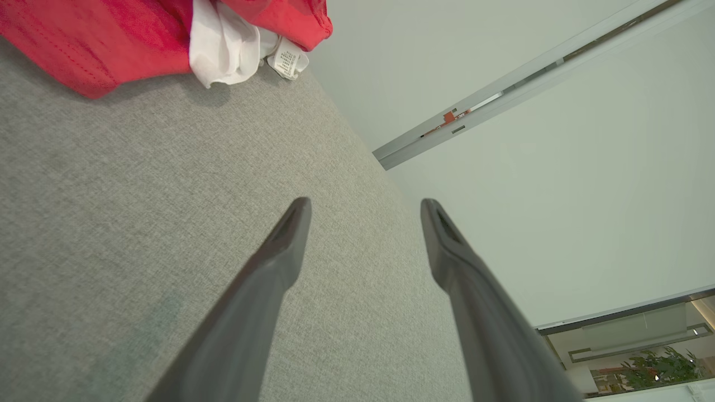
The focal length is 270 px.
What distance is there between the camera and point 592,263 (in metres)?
0.902

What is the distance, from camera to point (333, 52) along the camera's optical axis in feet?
2.144

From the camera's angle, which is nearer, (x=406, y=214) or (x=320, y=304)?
(x=320, y=304)

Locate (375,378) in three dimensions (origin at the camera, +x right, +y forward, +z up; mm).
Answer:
(16, 230, -161)

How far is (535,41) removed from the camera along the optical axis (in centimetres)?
58.0

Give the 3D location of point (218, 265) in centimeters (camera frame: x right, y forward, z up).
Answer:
(-8.5, 16.4, -4.5)

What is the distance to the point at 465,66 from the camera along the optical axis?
630mm

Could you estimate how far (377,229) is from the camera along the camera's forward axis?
0.337m

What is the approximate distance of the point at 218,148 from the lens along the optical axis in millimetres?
196

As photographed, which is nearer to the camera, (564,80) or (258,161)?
(258,161)

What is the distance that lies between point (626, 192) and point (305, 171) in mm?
945

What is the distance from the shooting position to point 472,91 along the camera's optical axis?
658mm

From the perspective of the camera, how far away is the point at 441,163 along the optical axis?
78.0 centimetres

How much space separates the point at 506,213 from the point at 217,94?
864 mm

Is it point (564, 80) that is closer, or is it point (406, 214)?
point (406, 214)

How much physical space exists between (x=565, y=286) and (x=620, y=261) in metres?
0.196

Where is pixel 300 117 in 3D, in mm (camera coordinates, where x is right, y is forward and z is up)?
(-63, 303, 83)

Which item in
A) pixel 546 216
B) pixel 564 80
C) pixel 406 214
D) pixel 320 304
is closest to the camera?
pixel 320 304

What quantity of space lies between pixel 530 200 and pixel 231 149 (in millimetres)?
858

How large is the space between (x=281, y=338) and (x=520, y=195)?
0.822 m

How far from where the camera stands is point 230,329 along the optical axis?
6.1 cm

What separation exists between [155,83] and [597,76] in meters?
0.828

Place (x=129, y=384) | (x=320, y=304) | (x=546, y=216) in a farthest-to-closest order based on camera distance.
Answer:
(x=546, y=216) → (x=320, y=304) → (x=129, y=384)
